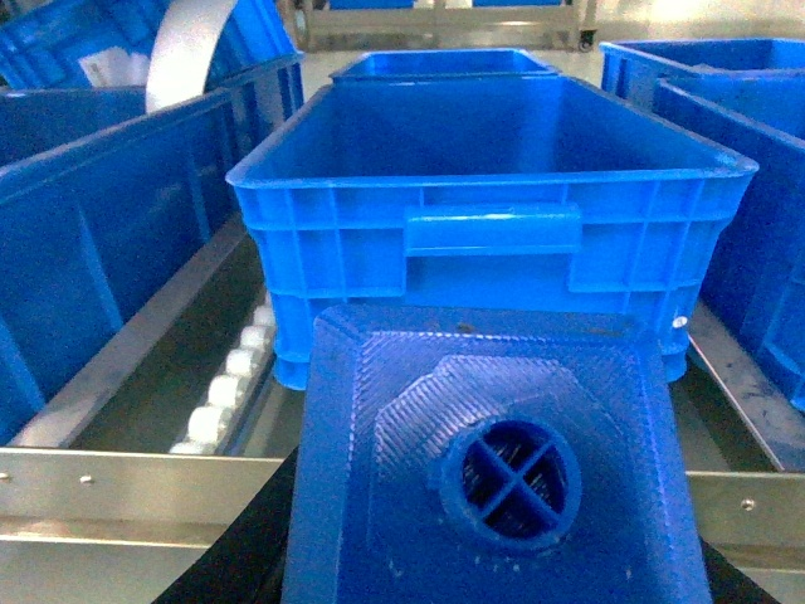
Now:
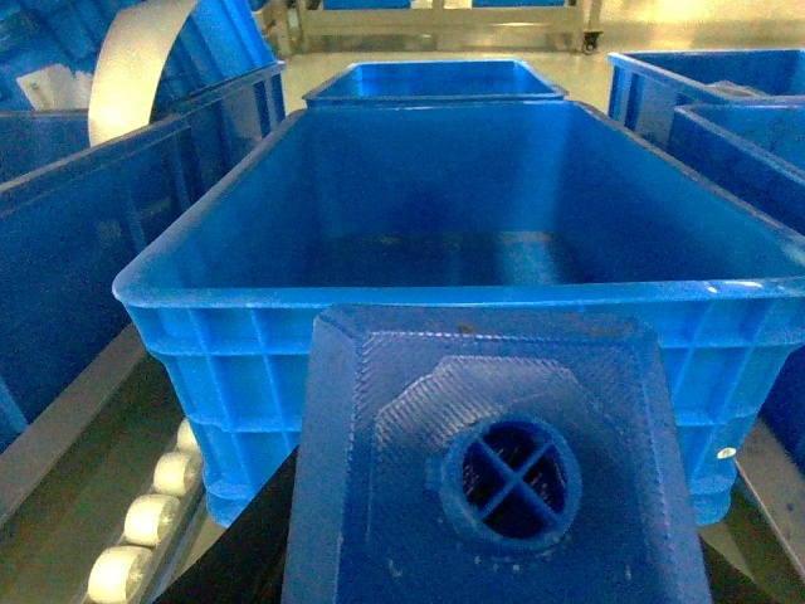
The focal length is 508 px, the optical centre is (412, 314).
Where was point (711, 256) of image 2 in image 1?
hidden
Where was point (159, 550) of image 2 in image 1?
[238, 409]
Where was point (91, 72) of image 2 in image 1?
[146, 53]
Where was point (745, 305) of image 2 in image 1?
[683, 187]
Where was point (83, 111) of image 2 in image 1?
[139, 87]
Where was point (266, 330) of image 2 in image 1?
[337, 210]
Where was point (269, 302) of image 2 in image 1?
[346, 183]
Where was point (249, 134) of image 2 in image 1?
[274, 113]
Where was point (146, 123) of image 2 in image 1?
[200, 93]
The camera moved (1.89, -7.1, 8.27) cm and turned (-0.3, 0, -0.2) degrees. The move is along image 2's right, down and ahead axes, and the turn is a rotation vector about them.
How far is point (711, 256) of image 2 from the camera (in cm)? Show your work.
Match in image 1: hidden, so can't triangulate
Estimated depth ≈ 29.7 cm
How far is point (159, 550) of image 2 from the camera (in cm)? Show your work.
Match in image 1: (238, 409)
Lens distortion: small
Without the rotation = (238, 409) rotated by (0.3, 0, 0.2) degrees = (238, 406)
Shift in y = 406 − 550 = -144 px
Pixels from centre = 406 − 314 = 92 px
Depth = (focal length × move down − pixels from centre × move ahead) / shift = (508 × (-7.1) − 92 × 8.27) / (-144) = (-3606.8 − 760.84) / (-144) = -4367.64 / (-144) = 30.3 cm
